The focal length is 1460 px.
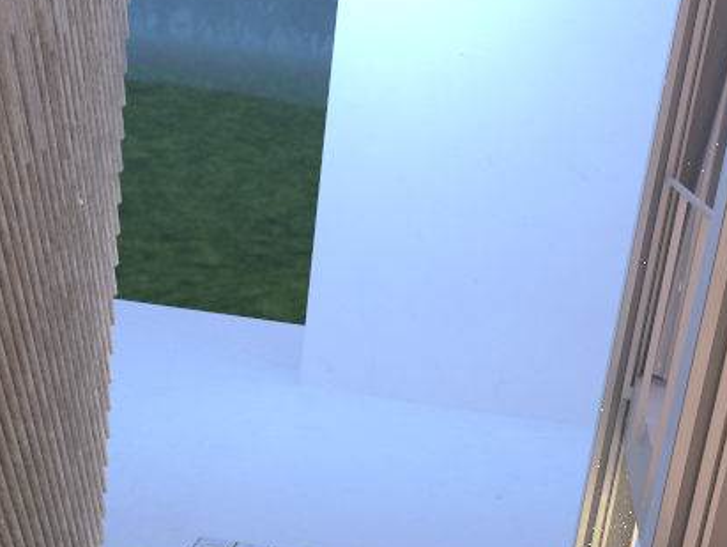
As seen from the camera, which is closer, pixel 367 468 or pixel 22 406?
pixel 22 406

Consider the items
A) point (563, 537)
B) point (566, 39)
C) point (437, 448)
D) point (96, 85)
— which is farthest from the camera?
point (566, 39)

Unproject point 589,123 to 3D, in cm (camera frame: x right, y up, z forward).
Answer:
(142, 86, 1008)

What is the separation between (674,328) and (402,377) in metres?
6.61

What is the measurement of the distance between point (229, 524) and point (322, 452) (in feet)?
5.62

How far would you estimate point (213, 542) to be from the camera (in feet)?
21.9

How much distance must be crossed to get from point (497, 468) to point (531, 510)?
0.88 m

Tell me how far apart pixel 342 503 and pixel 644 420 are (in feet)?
14.2

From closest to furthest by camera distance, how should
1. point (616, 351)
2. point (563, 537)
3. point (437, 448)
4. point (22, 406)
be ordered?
point (616, 351)
point (22, 406)
point (563, 537)
point (437, 448)

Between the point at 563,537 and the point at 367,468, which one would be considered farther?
the point at 367,468

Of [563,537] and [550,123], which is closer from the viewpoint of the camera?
[563,537]

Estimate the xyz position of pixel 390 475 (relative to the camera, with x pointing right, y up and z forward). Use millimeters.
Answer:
(154, -1099, 8332)

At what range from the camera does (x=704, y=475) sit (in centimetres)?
211

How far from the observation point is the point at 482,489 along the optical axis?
827 centimetres

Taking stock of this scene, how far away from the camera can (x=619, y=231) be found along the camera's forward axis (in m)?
10.1

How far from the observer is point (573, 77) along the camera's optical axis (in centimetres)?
1007

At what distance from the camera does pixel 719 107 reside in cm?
386

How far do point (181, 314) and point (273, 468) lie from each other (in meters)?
4.84

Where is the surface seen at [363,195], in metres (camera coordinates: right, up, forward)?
(0.00, 0.45, 10.30)

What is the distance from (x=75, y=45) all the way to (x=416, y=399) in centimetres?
582

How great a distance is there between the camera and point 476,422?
10.0 m

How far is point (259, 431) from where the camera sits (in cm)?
902

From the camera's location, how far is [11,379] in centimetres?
420
